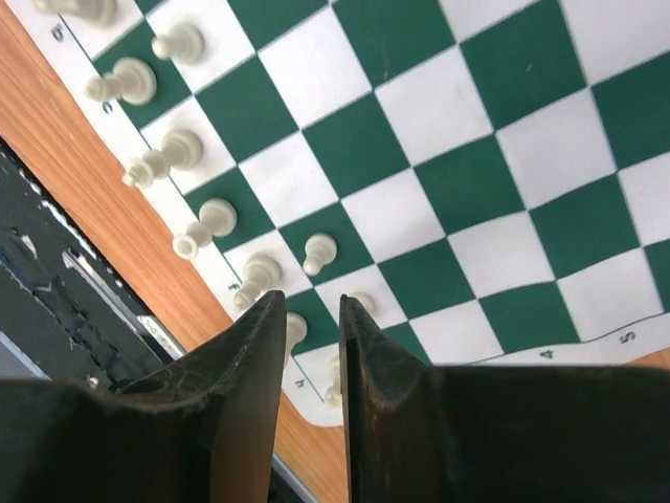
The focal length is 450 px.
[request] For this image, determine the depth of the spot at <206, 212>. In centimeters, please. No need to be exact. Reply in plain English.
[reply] About 22 cm from the camera.
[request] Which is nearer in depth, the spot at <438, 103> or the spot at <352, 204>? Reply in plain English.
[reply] The spot at <438, 103>.
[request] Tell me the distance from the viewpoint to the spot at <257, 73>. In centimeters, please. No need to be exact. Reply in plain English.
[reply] Around 19 cm.
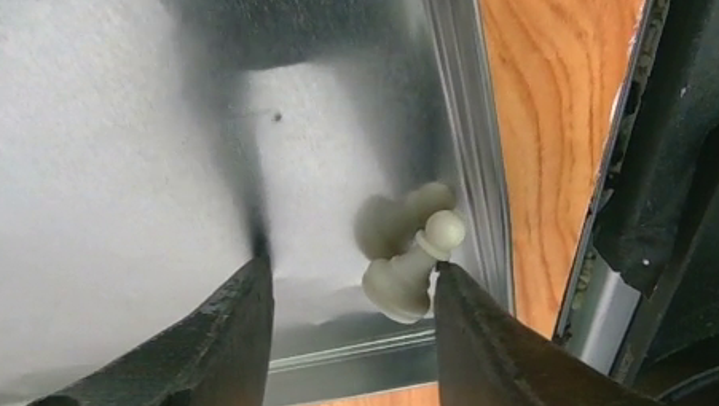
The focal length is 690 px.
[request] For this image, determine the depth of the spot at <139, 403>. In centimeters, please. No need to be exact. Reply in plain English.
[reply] About 7 cm from the camera.
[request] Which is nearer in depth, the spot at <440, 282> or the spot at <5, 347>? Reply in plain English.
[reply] The spot at <440, 282>.
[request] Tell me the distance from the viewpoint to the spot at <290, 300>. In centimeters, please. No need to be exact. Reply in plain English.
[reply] Around 16 cm.
